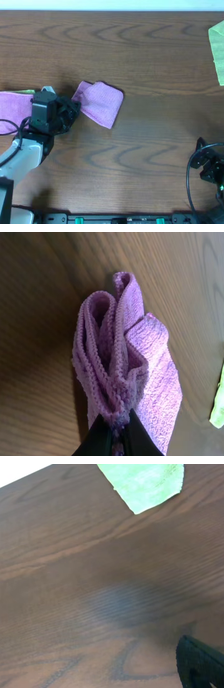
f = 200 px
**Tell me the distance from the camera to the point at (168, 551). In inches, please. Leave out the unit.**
14

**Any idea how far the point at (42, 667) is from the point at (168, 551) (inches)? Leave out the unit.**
10

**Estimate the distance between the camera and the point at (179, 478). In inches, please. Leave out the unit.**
16

